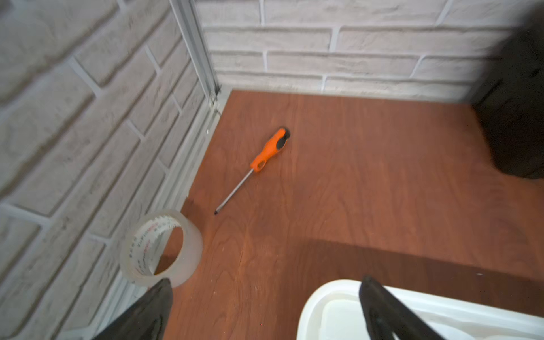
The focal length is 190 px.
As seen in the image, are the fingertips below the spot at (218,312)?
no
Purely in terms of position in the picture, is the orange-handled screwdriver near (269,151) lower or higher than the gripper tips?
higher
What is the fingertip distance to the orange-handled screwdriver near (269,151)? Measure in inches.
11.0 inches
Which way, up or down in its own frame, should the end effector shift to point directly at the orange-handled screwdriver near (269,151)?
down
